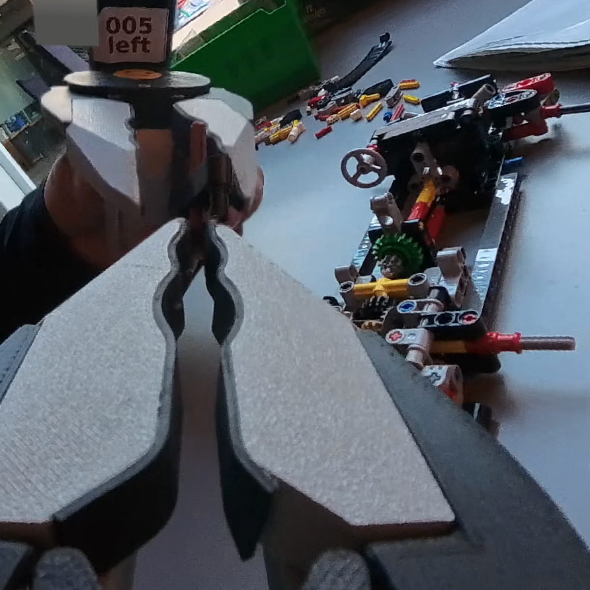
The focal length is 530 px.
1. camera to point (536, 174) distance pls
29.5 cm
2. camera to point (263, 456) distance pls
7.4 cm
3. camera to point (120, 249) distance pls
23.6 cm
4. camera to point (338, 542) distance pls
6.7 cm
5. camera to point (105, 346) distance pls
8.7 cm
